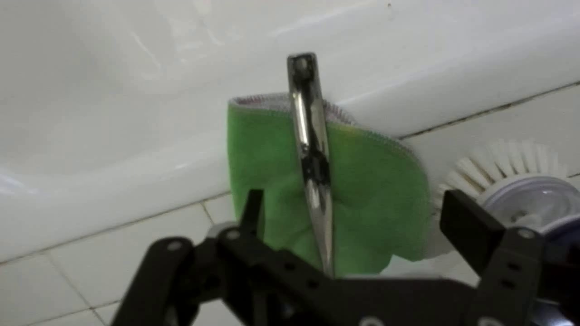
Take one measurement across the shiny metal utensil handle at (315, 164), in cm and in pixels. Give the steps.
True span ~ 1.4 cm
Edge pixels: (301, 167), (329, 163)
Apparent span = sqrt((329 - 301)**2 + (167 - 163)**2) = 28 px
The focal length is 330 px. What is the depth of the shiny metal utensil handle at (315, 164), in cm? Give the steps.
Depth = focal length * true span / apparent span = 330 * 1.4 / 28 = 16.5 cm
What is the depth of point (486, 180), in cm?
17.5
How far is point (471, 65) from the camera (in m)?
0.164
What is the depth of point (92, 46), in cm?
18.2
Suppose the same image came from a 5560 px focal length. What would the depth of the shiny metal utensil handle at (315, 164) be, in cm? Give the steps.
Depth = focal length * true span / apparent span = 5560 * 1.4 / 28 = 278.0 cm
